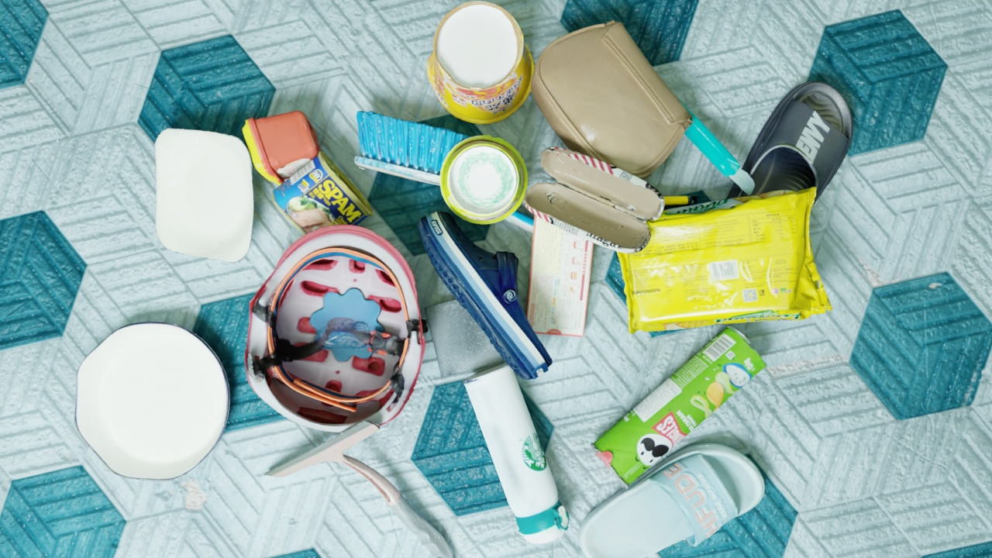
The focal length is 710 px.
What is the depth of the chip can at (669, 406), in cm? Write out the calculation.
Edge pixels: (609, 466), (749, 344)
True size across the line of sight ≈ 23.3 cm
Size in the image = √((749 - 609)² + (466 - 344)²) = 186 px
Depth = focal length × true size / size in the image = 710 × 23.3 / 186 = 88.9 cm
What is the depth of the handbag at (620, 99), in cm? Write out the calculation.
Edge pixels: (555, 39), (654, 171)
True size across the line of sight ≈ 20.8 cm
Size in the image = √((654 - 555)² + (171 - 39)²) = 165 px
Depth = focal length × true size / size in the image = 710 × 20.8 / 165 = 89.5 cm
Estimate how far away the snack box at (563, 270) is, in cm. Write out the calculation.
Edge pixels: (554, 225), (545, 334)
True size across the line of sight ≈ 14.0 cm
Size in the image = √((554 - 545)² + (334 - 225)²) = 109 px
Depth = focal length × true size / size in the image = 710 × 14.0 / 109 = 91.2 cm
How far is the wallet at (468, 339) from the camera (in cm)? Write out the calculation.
Edge pixels: (454, 300), (473, 372)
True size across the line of sight ≈ 9.8 cm
Size in the image = √((473 - 454)² + (372 - 300)²) = 74 px
Depth = focal length × true size / size in the image = 710 × 9.8 / 74 = 94.0 cm
